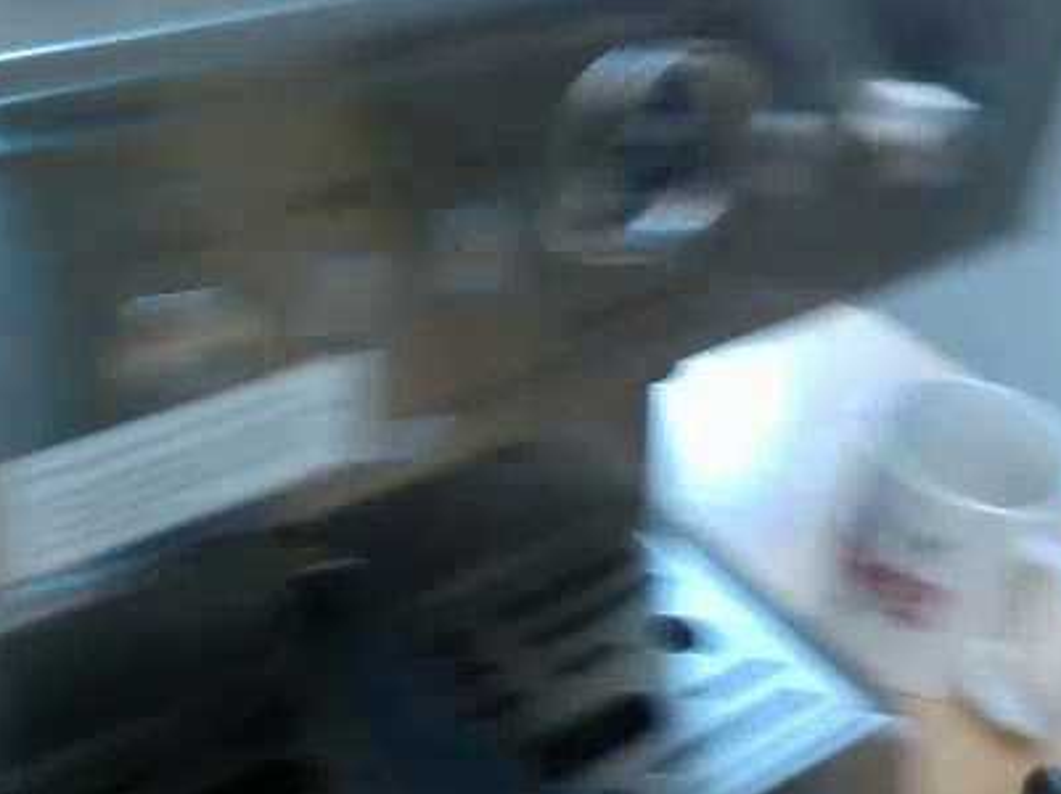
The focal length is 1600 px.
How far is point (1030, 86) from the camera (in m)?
0.370
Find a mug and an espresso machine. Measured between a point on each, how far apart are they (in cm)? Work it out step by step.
Mug: at (959, 565), depth ≈ 56.4 cm
Espresso machine: at (234, 247), depth ≈ 24.2 cm
Difference in the image plane ≈ 21.2 cm
Depth difference = 56.4 - 24.2 = 32.2 cm
Distance = √(difference in the image plane² + depth difference²) = √(21.2² + 32.2²) = 38.6 cm
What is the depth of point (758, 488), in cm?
69.2
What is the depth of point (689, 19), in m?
0.280
